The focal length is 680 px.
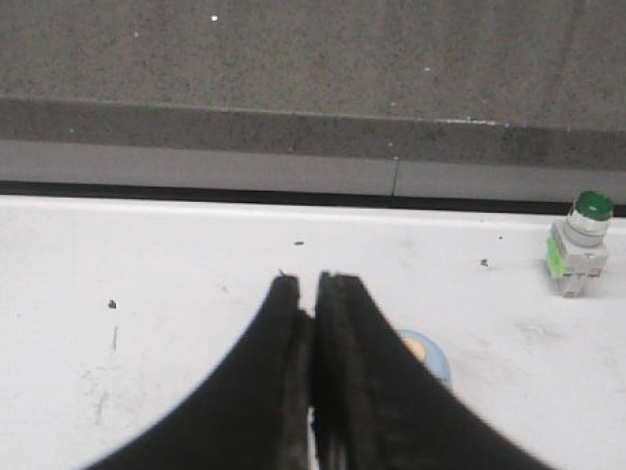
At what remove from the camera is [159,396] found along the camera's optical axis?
1.414ft

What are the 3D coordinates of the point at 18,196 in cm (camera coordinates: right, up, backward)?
(-23.8, 3.1, -55.2)

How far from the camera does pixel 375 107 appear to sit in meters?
0.513

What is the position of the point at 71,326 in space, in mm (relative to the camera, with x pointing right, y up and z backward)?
(-161, -60, -464)

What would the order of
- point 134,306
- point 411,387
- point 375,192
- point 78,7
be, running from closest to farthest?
point 411,387, point 134,306, point 375,192, point 78,7

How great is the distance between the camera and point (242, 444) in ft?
0.225

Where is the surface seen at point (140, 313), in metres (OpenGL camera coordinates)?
(-0.119, -0.053, -0.476)

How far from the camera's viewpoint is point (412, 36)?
0.604 m

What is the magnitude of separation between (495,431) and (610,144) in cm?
50.3

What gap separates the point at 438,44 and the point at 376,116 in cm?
13.9

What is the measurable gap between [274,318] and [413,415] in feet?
0.108

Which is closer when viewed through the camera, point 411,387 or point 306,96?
point 411,387

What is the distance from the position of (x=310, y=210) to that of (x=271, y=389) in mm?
485

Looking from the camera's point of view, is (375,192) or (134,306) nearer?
(134,306)

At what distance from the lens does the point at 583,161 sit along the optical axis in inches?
20.94

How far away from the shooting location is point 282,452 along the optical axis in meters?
0.068

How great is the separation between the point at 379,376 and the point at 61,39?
0.552m

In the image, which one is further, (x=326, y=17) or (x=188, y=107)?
(x=326, y=17)

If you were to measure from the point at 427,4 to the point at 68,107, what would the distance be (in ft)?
1.187

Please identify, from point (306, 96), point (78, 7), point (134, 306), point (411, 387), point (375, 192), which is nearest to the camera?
point (411, 387)

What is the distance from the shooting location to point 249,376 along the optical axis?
8.4 cm

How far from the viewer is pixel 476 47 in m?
0.596

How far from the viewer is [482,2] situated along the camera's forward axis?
26.45 inches
